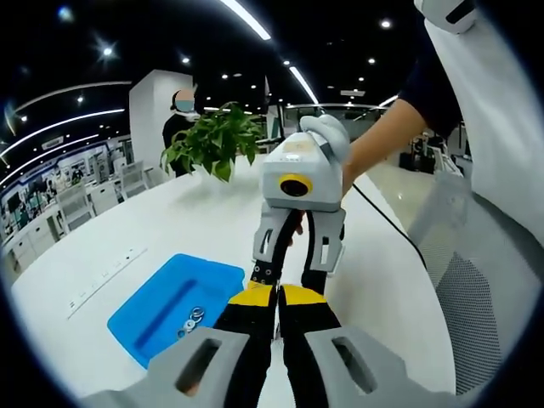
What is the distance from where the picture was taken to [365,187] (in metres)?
0.621

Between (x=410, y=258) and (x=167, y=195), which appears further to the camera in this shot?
(x=167, y=195)

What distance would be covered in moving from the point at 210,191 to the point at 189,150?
202mm

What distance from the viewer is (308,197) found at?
152 millimetres

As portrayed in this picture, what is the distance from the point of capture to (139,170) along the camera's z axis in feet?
7.015

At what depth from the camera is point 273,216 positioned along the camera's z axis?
187 mm

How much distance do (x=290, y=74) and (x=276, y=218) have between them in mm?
5035

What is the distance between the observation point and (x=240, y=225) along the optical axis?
422mm

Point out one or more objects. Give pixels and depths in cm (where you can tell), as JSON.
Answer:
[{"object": "mesh chair", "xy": [476, 315]}, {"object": "container", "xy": [154, 301], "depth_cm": 17.7}, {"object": "standing person", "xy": [180, 115]}, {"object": "plant", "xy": [212, 139], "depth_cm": 51.6}]

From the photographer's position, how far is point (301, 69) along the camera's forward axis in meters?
3.578

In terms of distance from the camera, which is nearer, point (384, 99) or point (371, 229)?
point (371, 229)

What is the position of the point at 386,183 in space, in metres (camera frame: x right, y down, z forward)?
(2.455, -0.476, 3.440)

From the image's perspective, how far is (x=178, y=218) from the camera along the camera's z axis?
48.0 centimetres

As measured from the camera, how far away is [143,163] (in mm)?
2180

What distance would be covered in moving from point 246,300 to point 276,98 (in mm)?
5953

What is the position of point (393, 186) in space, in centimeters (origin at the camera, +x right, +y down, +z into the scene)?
(248.2, -38.1, 321.4)

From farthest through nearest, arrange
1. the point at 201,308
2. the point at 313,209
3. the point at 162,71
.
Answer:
1. the point at 162,71
2. the point at 201,308
3. the point at 313,209

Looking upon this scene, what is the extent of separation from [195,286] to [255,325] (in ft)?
0.725
